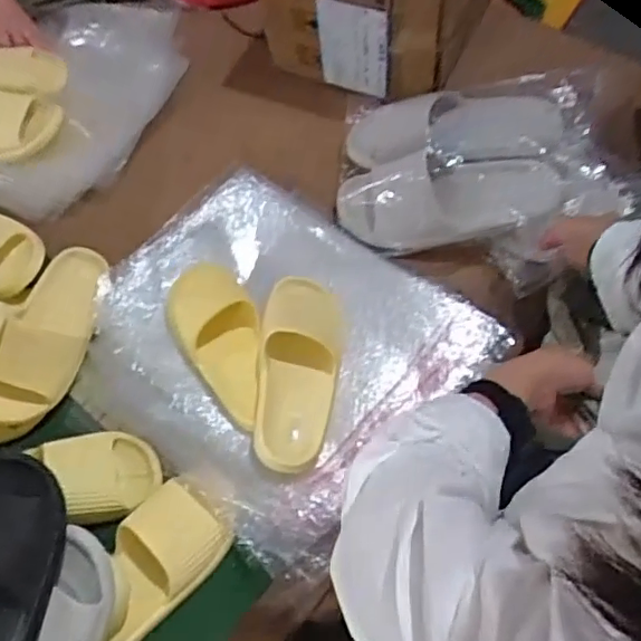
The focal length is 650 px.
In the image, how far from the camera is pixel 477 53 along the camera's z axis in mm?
1152

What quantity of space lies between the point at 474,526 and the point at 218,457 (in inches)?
19.42

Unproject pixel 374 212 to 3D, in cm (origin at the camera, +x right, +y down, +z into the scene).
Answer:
(7.1, -14.2, 85.1)

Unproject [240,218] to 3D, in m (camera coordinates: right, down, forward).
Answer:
(-0.110, -0.141, 0.892)

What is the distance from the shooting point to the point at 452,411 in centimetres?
45.9

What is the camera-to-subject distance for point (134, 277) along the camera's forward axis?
33.31 inches

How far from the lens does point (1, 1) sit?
3.295 ft

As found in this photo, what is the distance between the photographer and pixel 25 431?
780 millimetres

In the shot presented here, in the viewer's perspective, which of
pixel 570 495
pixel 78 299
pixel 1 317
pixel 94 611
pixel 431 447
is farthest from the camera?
pixel 78 299

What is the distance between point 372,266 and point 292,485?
12.06 inches

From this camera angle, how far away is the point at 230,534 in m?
0.712

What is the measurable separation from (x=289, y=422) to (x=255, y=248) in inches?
10.58

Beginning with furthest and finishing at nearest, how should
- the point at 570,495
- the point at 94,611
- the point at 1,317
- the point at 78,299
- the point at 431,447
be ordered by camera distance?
the point at 78,299 → the point at 1,317 → the point at 94,611 → the point at 431,447 → the point at 570,495

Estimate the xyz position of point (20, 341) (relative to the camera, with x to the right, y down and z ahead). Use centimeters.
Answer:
(-35.1, 2.4, 75.5)

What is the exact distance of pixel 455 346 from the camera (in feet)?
2.639

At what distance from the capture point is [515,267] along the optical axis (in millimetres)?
855

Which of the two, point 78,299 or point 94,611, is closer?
point 94,611

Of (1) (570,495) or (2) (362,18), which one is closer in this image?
(1) (570,495)

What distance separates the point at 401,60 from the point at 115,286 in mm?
522

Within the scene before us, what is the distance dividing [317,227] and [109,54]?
46.3 cm

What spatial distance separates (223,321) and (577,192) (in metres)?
0.474

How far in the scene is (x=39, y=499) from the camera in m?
0.640

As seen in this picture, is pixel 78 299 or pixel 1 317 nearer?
pixel 1 317
